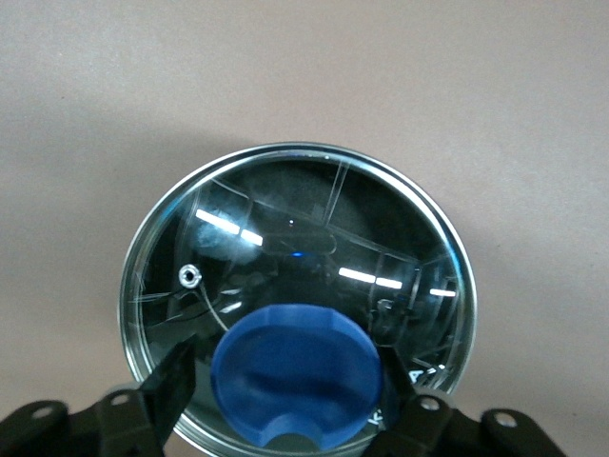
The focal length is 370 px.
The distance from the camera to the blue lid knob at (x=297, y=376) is 13cm.
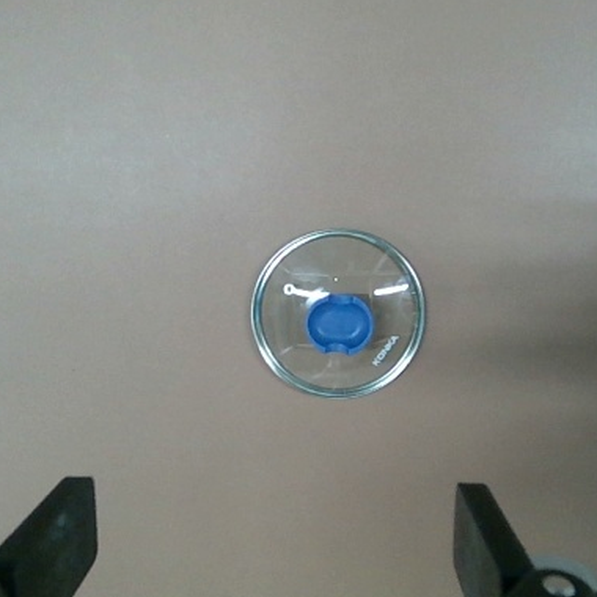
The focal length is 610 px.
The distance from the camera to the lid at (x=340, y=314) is 54cm.
